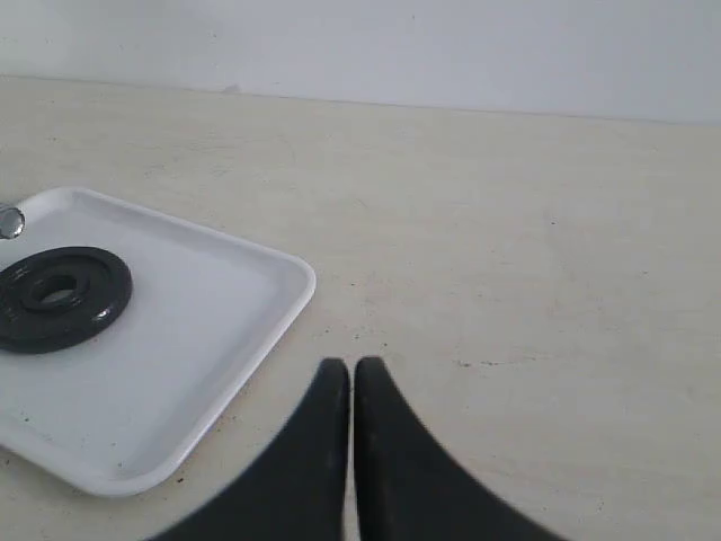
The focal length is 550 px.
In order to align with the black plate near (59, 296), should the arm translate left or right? left
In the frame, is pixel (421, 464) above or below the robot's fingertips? below
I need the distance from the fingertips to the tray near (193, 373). 24 cm
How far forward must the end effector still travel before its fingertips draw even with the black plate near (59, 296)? 24 cm
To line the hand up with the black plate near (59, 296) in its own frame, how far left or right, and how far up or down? 20 cm left, 9 cm down
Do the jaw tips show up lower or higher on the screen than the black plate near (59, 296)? lower
